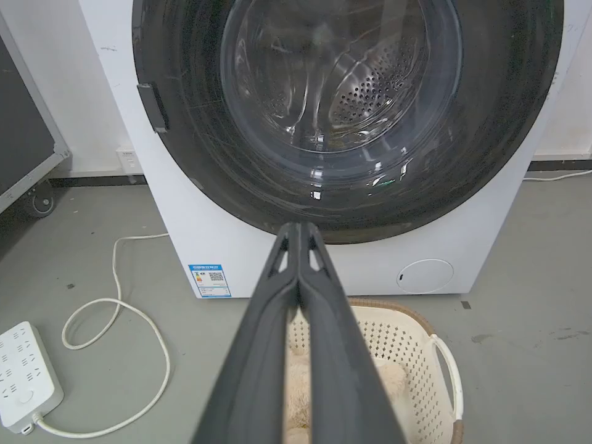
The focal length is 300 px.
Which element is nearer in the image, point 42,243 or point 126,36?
point 126,36

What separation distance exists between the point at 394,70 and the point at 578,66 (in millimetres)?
835

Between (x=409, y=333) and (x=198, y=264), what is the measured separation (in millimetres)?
415

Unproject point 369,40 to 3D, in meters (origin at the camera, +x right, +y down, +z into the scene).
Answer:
(0.094, -0.237, 0.380)

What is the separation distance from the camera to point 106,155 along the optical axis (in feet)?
3.603

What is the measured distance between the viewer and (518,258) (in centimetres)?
74.6

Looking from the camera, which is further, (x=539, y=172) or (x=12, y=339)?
(x=539, y=172)

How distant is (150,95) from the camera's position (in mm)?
364

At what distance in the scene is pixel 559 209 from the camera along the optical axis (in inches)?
34.25

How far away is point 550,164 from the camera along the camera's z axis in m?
1.001

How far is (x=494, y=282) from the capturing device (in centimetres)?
69.7

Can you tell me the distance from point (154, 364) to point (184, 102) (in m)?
0.512

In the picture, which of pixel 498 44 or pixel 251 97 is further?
pixel 251 97

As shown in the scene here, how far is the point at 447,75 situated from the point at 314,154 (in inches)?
8.64

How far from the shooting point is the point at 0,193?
847 mm

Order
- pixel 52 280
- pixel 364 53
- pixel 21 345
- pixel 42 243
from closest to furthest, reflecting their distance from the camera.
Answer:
pixel 364 53
pixel 21 345
pixel 52 280
pixel 42 243

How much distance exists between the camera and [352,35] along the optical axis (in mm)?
376

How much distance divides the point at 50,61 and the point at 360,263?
3.590ft

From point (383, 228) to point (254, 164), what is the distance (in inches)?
8.76

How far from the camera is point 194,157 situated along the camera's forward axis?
42.6 centimetres

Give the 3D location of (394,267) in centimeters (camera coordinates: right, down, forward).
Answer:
(19.6, 9.1, 59.7)

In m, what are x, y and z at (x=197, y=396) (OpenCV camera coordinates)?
(-0.182, 0.320, 0.557)

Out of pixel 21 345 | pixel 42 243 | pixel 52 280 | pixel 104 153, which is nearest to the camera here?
pixel 21 345
